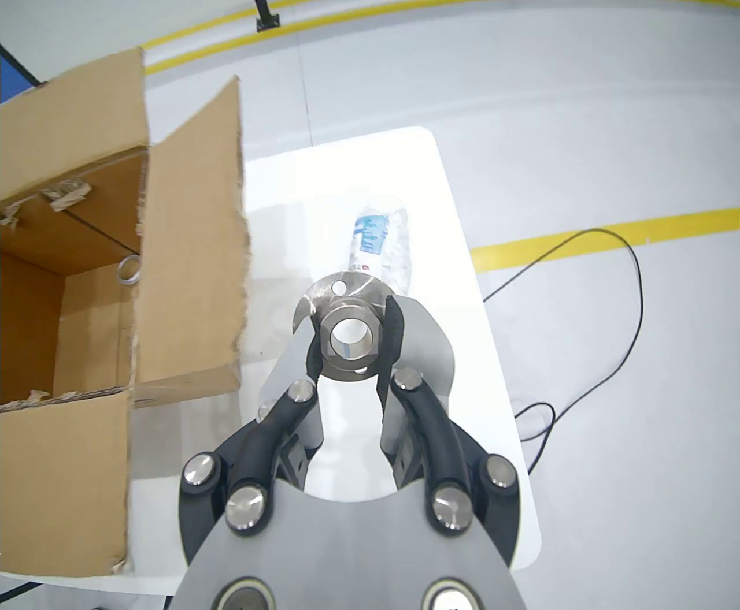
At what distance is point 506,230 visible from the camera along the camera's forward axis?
1.05 metres

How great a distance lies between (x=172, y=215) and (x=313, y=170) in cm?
26.8

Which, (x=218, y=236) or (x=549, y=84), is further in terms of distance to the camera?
(x=549, y=84)

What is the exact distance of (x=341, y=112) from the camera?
1.27 meters

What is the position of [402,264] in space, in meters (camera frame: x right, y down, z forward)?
(0.043, -0.050, 0.344)

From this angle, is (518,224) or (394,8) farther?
(394,8)

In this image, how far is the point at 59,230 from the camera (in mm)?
327

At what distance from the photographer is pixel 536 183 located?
110.2cm

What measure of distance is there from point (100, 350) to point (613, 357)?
1.28 metres

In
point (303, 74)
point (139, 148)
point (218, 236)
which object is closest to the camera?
point (218, 236)

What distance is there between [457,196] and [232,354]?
113.7cm

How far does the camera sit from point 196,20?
1446mm

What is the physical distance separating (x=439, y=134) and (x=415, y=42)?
0.66 meters

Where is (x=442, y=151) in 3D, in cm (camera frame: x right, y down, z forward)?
(32.6, -66.7, 117.7)

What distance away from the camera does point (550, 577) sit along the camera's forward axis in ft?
2.47

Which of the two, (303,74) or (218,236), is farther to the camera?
(303,74)

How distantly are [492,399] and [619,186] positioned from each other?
1.30 meters

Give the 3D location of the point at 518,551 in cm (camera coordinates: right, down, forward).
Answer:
(15.3, 24.5, 27.4)

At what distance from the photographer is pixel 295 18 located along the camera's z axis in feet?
4.87

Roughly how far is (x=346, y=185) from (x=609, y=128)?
1.47 metres

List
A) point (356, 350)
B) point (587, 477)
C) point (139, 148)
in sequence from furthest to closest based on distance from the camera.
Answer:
point (587, 477), point (139, 148), point (356, 350)

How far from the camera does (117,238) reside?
1.213 ft

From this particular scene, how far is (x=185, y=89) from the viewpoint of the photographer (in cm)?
141.1
